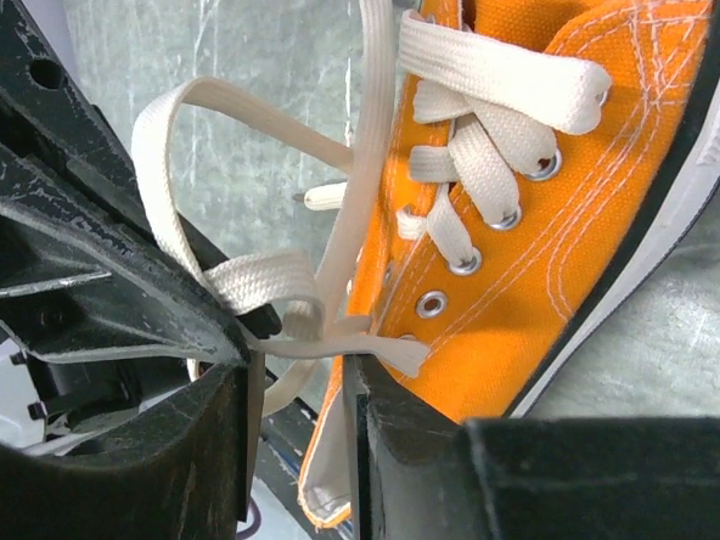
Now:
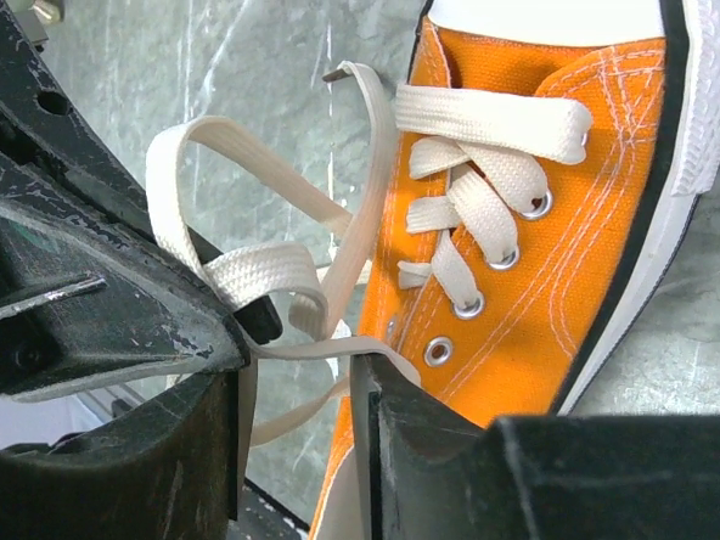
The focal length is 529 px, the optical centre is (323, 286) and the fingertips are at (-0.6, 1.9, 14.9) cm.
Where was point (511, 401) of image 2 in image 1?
[501, 355]
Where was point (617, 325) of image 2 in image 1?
[620, 289]
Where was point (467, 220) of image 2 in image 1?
[465, 179]
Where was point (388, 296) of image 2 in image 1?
[389, 237]
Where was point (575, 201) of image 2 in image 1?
[587, 164]
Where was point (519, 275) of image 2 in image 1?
[520, 236]
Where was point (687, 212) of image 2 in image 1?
[714, 180]
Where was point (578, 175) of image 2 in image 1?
[592, 137]
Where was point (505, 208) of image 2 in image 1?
[507, 169]
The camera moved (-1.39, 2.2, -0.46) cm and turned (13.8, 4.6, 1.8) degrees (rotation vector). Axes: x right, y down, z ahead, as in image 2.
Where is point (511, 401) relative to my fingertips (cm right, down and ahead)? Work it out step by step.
Same point in image 1: (501, 355)
Lens distortion: small
Without the rotation = (501, 355) rotated by (-13.8, -4.6, -1.8) degrees = (468, 483)
Disparity in y = 483 - 401 = 82 px
Pixels from centre = 483 - 286 = 197 px
Depth = (focal length × move down - pixels from centre × move ahead) / disparity = (529 × 2.2 - 197 × (-0.46)) / 82 = (1163.8 - (-90.62)) / 82 = 1254.42 / 82 = 15.3 cm
Right of the camera = (x - centre x) × depth / focal length = (511 - 323) × 15.3 / 529 = 5.4 cm
Down from the camera = (y - centre y) × depth / focal length = (401 - 286) × 15.3 / 529 = 3.3 cm
Offset = (right, down, depth) - fingertips = (5.4, 3.3, 15.3) - (-0.6, 1.9, 14.9) = (6.0, 1.4, 0.4) cm
Between the fingers? no
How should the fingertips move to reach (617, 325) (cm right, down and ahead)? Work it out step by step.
Same point in image 1: (620, 289)
Lens distortion: small
Without the rotation = (620, 289) rotated by (-13.8, -4.6, -1.8) degrees = (576, 408)
Disparity in y = 408 - 325 = 83 px
Pixels from centre = 408 - 286 = 122 px
Depth = (focal length × move down - pixels from centre × move ahead) / disparity = (529 × 2.2 - 122 × (-0.46)) / 83 = (1163.8 - (-56.12)) / 83 = 1219.92 / 83 = 14.7 cm
Right of the camera = (x - centre x) × depth / focal length = (617 - 323) × 14.7 / 529 = 8.2 cm
Down from the camera = (y - centre y) × depth / focal length = (325 - 286) × 14.7 / 529 = 1.1 cm
Offset = (right, down, depth) - fingertips = (8.2, 1.1, 14.7) - (-0.6, 1.9, 14.9) = (8.8, -0.8, -0.2) cm
Between the fingers? no
